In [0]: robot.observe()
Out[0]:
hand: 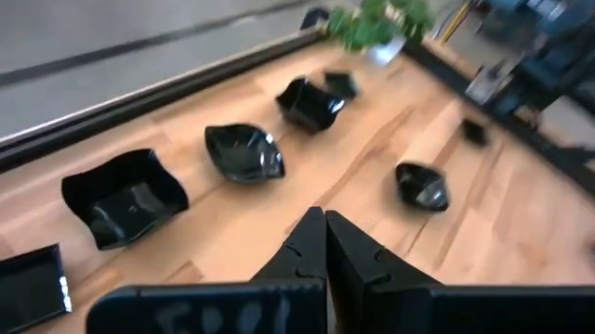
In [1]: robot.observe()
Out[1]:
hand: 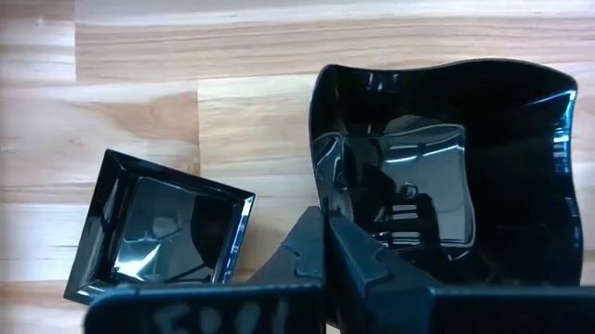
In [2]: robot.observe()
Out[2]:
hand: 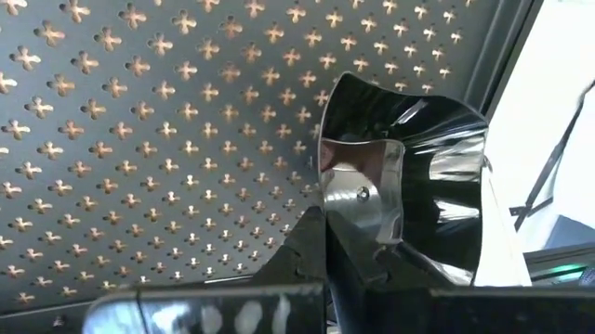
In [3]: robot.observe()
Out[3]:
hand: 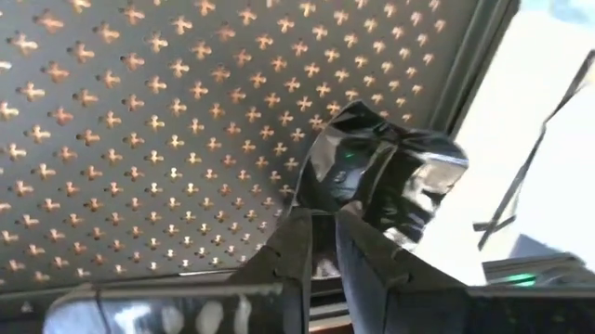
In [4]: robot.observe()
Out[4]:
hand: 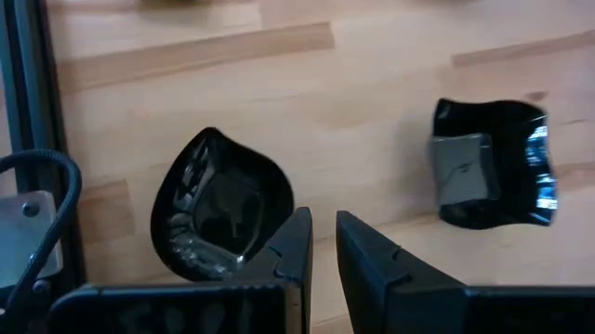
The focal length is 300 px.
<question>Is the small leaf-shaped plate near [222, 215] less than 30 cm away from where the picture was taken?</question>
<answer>yes</answer>
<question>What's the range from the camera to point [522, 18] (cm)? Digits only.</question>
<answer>26.0</answer>
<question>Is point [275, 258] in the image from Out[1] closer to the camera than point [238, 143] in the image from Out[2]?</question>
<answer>yes</answer>
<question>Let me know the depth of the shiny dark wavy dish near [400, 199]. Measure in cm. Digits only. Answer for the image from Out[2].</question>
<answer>13.9</answer>
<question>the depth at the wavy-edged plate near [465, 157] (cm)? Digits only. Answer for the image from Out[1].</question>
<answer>13.0</answer>
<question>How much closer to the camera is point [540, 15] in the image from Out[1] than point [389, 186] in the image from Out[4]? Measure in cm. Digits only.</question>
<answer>9.8</answer>
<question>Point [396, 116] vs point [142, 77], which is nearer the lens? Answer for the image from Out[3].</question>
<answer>point [142, 77]</answer>
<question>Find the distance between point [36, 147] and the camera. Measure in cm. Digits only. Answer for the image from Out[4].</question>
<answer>18.7</answer>
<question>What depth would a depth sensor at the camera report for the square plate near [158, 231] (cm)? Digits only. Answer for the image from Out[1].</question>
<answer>13.0</answer>
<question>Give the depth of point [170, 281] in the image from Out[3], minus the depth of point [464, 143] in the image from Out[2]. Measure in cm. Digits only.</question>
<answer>3.3</answer>
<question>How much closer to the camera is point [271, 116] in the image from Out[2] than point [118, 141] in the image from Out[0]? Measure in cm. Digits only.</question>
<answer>18.2</answer>
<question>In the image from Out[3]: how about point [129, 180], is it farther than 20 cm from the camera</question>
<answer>no</answer>
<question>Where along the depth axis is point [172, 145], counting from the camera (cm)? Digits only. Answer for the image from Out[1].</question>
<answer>13.4</answer>
